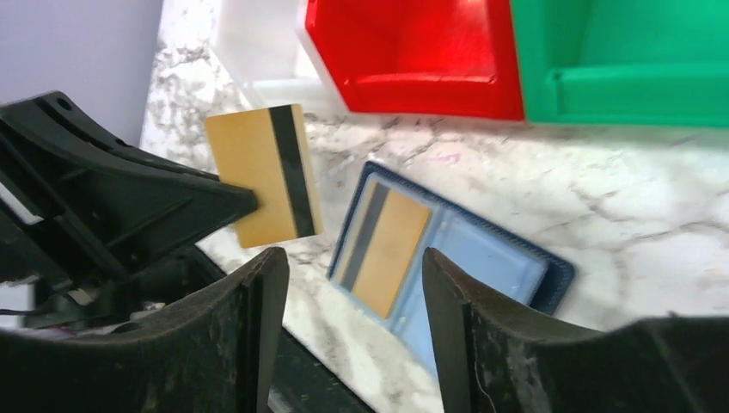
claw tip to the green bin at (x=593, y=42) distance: 162 millimeters
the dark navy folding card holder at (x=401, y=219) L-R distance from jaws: right 29 millimeters
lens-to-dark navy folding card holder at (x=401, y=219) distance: 251 millimeters
